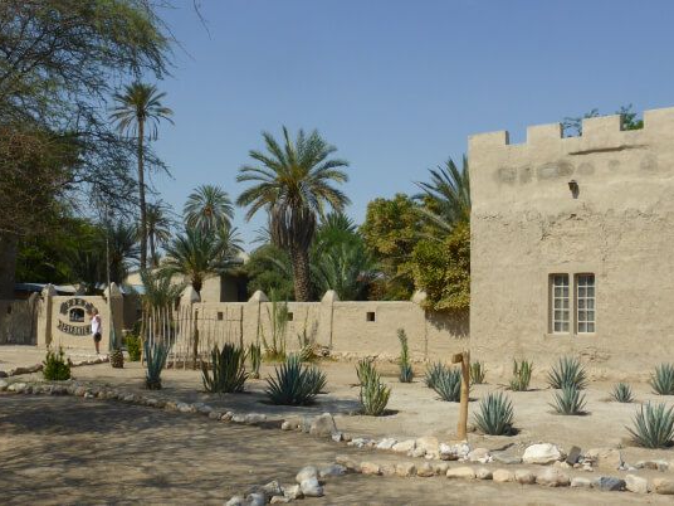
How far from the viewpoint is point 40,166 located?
10551 millimetres

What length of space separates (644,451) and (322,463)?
4151mm

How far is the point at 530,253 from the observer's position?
18.4m

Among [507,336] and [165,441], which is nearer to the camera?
[165,441]

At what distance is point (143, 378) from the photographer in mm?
17568

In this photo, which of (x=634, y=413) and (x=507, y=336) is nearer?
(x=634, y=413)

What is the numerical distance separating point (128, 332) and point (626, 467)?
948 inches

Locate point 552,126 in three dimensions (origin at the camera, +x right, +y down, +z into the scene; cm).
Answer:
(506, -296, 1827)

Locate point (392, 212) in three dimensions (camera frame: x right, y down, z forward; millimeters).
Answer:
(2611, -1905, 36394)

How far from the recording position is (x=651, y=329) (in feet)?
55.4

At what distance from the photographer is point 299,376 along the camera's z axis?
44.8ft

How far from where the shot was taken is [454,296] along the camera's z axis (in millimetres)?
21984

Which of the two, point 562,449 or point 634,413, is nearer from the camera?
point 562,449

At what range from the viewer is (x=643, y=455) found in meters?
9.56

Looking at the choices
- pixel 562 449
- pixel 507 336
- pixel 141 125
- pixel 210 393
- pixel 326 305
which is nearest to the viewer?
pixel 562 449

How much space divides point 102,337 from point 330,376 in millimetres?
13386

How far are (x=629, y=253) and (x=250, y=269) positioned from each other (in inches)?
1194

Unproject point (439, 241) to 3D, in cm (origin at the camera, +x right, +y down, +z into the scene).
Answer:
(370, -43, 2817)

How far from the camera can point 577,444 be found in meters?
10.3

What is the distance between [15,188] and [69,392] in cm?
567

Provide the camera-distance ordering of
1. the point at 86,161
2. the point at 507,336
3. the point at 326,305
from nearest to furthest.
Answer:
the point at 86,161
the point at 507,336
the point at 326,305

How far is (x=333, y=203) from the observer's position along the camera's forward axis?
103 feet

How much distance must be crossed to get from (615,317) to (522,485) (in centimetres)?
1024
